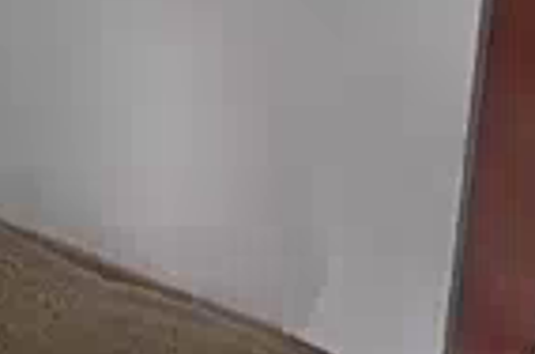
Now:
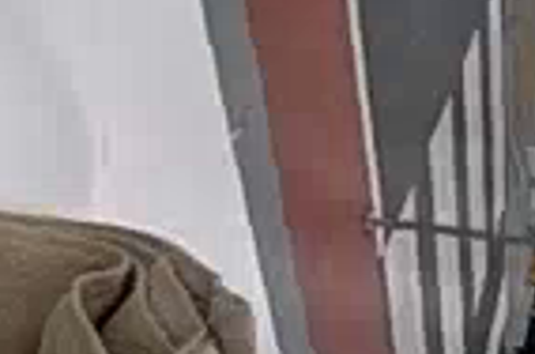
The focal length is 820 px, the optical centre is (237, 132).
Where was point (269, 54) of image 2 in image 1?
[489, 156]
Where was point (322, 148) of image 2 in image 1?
[513, 263]
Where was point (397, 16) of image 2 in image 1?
out of view
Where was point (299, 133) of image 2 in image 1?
[494, 241]
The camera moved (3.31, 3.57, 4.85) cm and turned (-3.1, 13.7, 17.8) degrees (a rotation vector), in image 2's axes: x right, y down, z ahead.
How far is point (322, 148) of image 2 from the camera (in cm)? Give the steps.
In image 1: (513, 263)
Lens distortion: small
Without the rotation = (513, 263) rotated by (3.1, -13.7, -17.8) degrees = (328, 157)
Parallax in y = 157 − 148 = 9 px, too small to triangulate
Depth by eye ≈ 308.1 cm
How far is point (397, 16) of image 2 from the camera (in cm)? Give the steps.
In image 1: out of view, so can't triangulate
Depth by eye ≈ 385.8 cm
